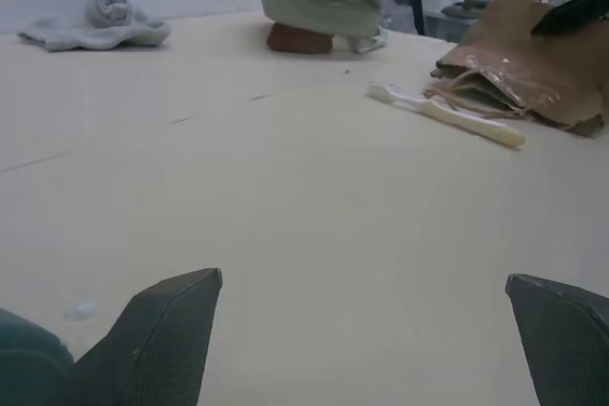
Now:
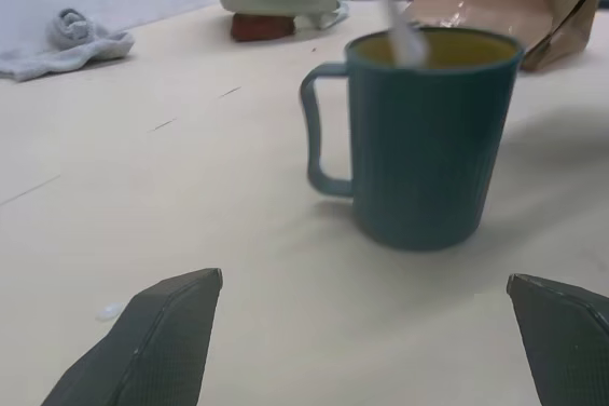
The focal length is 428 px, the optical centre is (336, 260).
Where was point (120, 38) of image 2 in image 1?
[157, 26]
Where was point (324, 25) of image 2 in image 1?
[361, 49]
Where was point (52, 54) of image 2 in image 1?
[86, 30]
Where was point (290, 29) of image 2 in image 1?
[327, 47]
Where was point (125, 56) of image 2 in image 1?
[159, 45]
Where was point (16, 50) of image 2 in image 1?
[52, 20]
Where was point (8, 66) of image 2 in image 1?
[40, 34]
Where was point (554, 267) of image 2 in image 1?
hidden
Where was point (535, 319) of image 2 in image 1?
on the gripper
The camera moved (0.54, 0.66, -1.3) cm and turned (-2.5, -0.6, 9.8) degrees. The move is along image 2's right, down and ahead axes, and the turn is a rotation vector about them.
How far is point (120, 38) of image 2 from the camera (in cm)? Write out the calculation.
Same point in image 1: (157, 26)
Lens distortion: small
Without the rotation = (157, 26) rotated by (2.5, 0.6, -9.8) degrees = (119, 37)
Disparity in x = 119 − 120 = -1 px, too small to triangulate
Depth by eye ≈ 55.5 cm
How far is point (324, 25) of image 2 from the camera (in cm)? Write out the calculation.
Same point in image 1: (361, 49)
Lens distortion: small
Without the rotation = (361, 49) rotated by (2.5, 0.6, -9.8) degrees = (327, 24)
Disparity in x = 327 − 324 = 3 px, too small to triangulate
Depth by eye ≈ 59.8 cm
